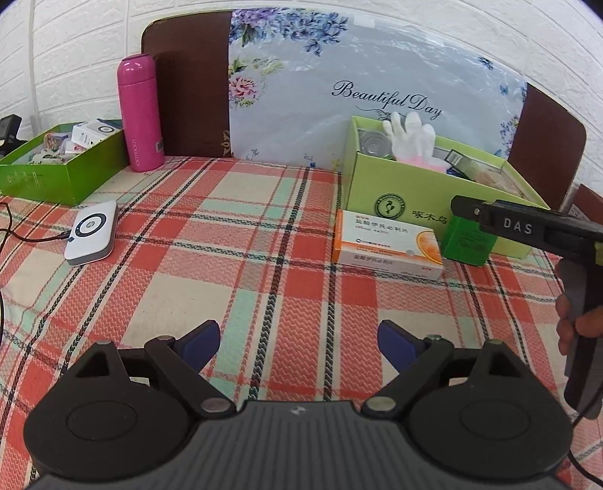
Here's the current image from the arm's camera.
estimated depth of the pink bottle at pixel [139, 113] = 33.7 cm.
depth at the green box at pixel [466, 241] = 27.1 cm.
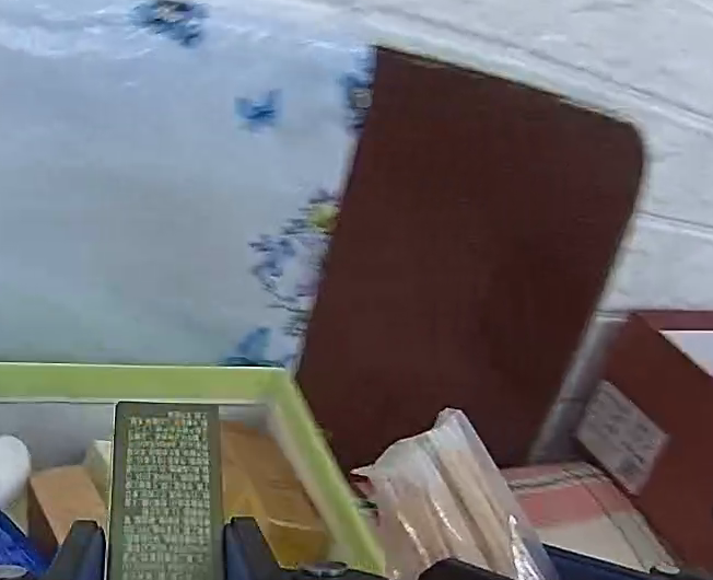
estimated depth of the spot at pixel [260, 8] = 32.8 cm.
depth at the olive-green rectangular block at pixel [163, 541] = 13.9 cm.
